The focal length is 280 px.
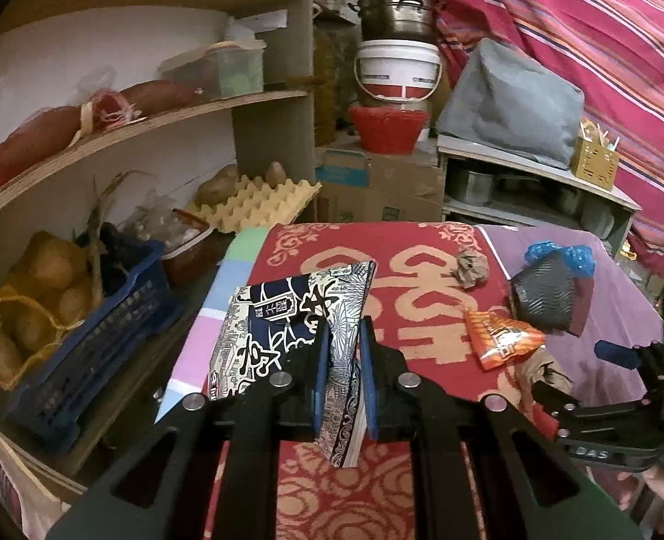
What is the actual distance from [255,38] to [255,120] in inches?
9.91

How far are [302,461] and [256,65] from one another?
0.663 m

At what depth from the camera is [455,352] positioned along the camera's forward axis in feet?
0.827

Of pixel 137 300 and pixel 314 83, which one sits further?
pixel 314 83

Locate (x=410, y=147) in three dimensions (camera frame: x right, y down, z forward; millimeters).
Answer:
(223, -351, 733)

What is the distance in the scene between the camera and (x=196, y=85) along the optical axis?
0.417 m

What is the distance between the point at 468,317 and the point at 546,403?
143 millimetres

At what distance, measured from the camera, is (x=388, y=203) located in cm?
73.6

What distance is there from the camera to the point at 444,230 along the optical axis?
0.412 m

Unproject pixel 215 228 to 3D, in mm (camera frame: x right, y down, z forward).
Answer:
(-268, -92, 600)

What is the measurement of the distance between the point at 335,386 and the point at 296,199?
0.608 m

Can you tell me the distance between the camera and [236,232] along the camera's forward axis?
583 mm

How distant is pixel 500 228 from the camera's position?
433 mm

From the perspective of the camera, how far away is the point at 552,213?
79.9 cm

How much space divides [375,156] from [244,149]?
0.401m

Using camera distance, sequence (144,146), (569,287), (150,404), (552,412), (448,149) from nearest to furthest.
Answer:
(552,412)
(569,287)
(150,404)
(144,146)
(448,149)

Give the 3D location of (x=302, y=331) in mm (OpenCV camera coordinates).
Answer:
(-14, 28, 126)

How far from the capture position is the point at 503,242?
15.71 inches

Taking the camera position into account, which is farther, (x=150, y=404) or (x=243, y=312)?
(x=150, y=404)

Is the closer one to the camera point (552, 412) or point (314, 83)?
point (552, 412)

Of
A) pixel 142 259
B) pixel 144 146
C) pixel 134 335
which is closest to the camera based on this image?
pixel 134 335

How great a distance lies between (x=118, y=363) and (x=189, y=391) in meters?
0.176

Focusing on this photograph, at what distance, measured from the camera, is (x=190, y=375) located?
23.7 centimetres
